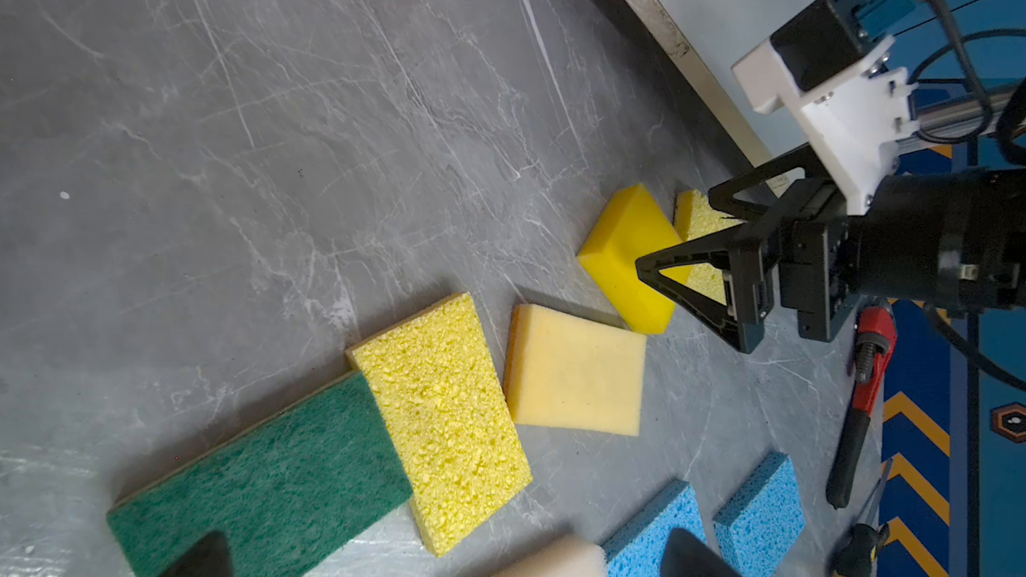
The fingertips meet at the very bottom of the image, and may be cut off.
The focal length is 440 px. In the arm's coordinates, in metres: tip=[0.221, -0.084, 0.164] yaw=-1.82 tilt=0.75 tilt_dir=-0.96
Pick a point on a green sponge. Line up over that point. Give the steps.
Green sponge: pixel (256, 484)
Spot straight below the gripper: (306, 439)
Error right in the image ≈ -0.021 m
Error up in the image ≈ -0.017 m
Image right, in the arm's axes = (cos(yaw), sin(yaw)) = (cos(-1.82), sin(-1.82)) = (-0.247, -0.969)
Image up, in the arm's axes = (-sin(yaw), cos(yaw)) = (0.969, -0.247)
Move = error right · image right + error up · image up = -0.021 · (-0.247, -0.969) + (-0.017) · (0.969, -0.247) = (-0.011, 0.025) m
Goal = tip + move = (0.221, -0.084) + (-0.011, 0.025) = (0.210, -0.059) m
Distance to move = √((-0.011)² + 0.025²) = 0.027 m
Lined up to begin with (within 0.02 m)? 0.027 ≥ 0.02, so no
